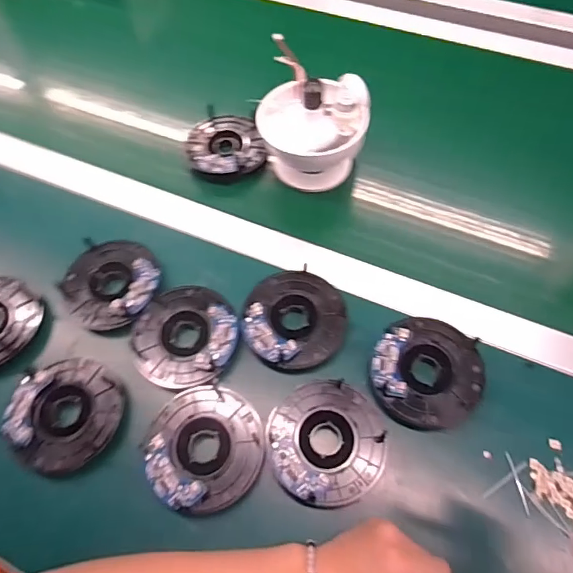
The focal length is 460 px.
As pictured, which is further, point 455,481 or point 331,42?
point 331,42

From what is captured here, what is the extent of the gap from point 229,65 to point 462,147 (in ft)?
1.662

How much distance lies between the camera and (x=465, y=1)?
79.0 centimetres

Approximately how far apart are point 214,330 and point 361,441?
0.554 feet

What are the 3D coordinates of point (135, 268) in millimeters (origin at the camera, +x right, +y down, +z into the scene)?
(-155, -19, 474)

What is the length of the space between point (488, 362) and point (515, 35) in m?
0.655

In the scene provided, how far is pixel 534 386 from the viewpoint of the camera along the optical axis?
0.423 meters

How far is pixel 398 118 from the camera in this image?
95.5 cm

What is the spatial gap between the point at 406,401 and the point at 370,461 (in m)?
0.062

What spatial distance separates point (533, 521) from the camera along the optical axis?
0.380 m

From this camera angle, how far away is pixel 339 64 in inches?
36.17

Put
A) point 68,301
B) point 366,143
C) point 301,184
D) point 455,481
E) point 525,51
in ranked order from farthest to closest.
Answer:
point 366,143
point 525,51
point 301,184
point 68,301
point 455,481

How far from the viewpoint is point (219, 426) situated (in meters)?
0.408

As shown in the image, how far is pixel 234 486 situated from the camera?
1.273 ft

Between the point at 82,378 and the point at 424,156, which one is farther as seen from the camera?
the point at 424,156

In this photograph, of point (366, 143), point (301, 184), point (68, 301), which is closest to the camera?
point (68, 301)

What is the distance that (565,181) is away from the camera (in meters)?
0.872

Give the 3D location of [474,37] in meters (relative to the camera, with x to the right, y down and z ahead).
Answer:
(0.344, -0.457, 0.842)

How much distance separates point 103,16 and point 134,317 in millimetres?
700

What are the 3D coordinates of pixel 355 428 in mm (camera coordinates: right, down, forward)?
(61, 125, 404)

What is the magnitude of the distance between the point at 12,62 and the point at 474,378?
1428mm

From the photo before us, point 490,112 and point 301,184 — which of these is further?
point 490,112

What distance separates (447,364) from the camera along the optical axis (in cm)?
42.8
